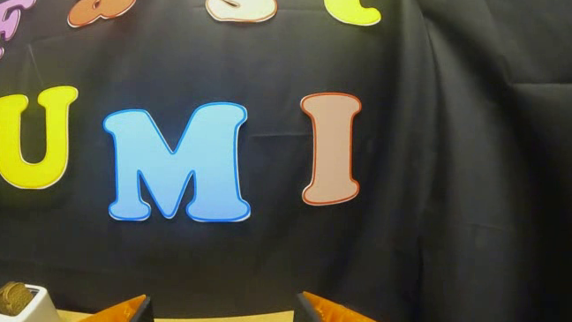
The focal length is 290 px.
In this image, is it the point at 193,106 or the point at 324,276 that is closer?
the point at 193,106

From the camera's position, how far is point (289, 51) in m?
0.673

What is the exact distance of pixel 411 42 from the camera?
2.400 feet

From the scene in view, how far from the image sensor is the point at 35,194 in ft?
1.683

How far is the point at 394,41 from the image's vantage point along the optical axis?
2.445 ft

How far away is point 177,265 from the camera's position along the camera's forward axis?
612mm

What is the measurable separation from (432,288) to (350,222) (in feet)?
1.035

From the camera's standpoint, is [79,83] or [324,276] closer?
[79,83]

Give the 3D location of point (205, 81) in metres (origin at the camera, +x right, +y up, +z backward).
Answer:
(-0.182, 0.215, -0.624)

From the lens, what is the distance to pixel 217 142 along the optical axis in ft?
2.050

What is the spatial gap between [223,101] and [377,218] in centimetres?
51.6

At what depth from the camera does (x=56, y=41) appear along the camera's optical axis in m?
0.519

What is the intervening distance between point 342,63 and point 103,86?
23.96 inches

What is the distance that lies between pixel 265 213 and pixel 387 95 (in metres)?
0.486

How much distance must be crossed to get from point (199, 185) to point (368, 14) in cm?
74.5

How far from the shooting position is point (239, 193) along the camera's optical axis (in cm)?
63.8

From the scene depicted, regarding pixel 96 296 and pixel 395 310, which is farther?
pixel 395 310

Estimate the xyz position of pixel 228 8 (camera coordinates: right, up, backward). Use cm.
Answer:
(-12.7, 46.5, -64.5)

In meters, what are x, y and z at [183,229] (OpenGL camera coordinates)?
(-0.237, -0.184, -0.613)

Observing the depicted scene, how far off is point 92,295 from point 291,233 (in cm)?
58.7

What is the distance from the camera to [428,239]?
0.663 meters
